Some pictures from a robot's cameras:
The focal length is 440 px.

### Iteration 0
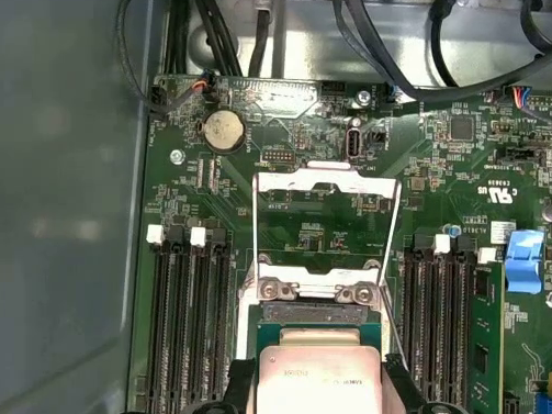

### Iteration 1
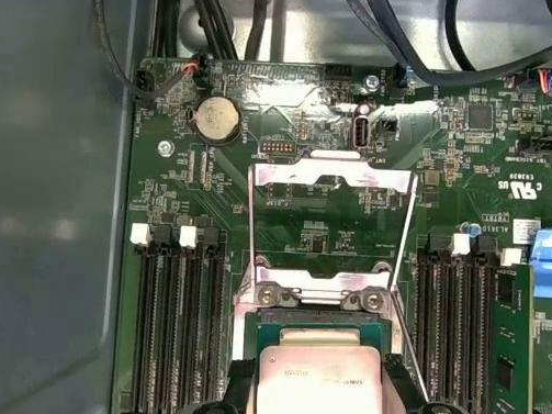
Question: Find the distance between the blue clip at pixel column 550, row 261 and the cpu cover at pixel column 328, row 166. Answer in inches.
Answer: 4.6

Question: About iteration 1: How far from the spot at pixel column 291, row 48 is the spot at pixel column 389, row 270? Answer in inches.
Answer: 4.7

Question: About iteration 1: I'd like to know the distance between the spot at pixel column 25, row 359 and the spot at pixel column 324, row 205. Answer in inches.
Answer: 5.0

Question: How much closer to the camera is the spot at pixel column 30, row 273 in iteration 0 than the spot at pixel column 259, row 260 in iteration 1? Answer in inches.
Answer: 2.4

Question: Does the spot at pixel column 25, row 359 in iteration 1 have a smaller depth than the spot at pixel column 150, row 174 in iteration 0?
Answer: yes

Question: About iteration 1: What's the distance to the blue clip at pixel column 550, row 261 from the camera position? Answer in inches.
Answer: 7.5

